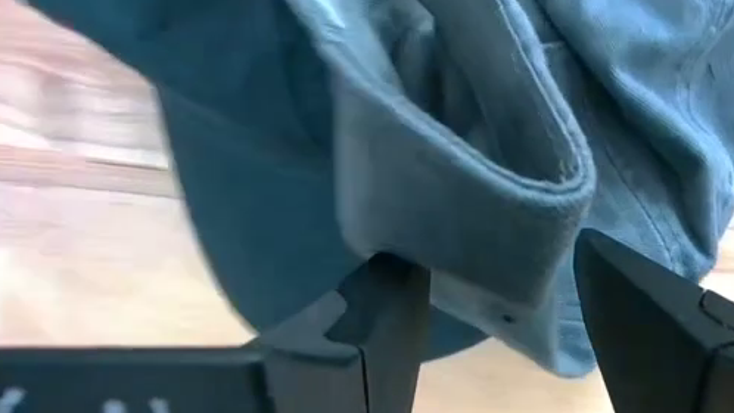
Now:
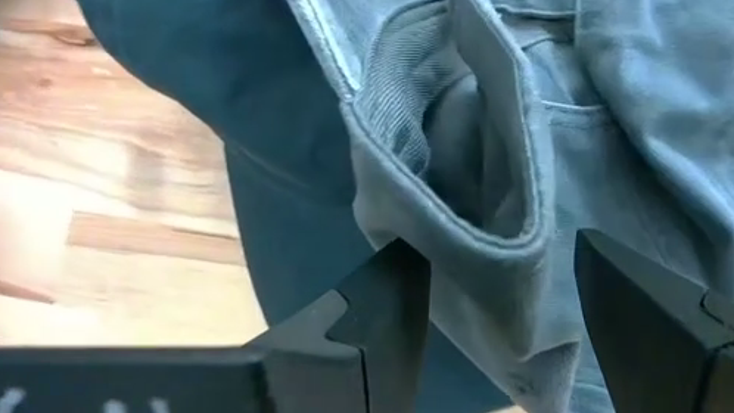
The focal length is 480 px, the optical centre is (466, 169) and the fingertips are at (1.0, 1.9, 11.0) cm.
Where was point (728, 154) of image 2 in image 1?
[684, 86]
